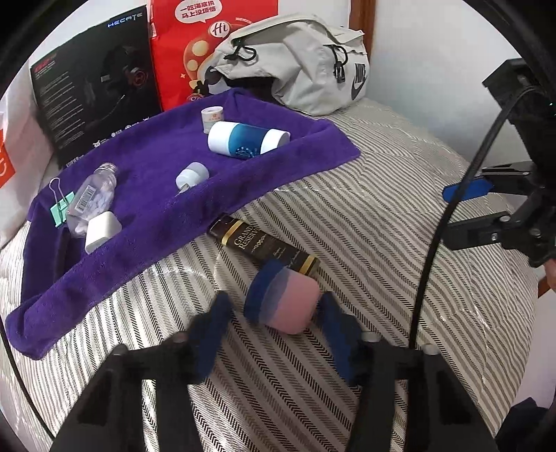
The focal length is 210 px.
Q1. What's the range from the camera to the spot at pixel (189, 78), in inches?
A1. 9.7 in

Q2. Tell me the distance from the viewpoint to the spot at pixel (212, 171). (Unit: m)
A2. 0.193 m

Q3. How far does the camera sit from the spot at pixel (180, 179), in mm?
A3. 160 mm

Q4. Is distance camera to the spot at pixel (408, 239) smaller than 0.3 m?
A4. yes

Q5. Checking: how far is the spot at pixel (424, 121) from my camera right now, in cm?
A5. 37.0 cm

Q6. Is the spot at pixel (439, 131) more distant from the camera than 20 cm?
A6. yes

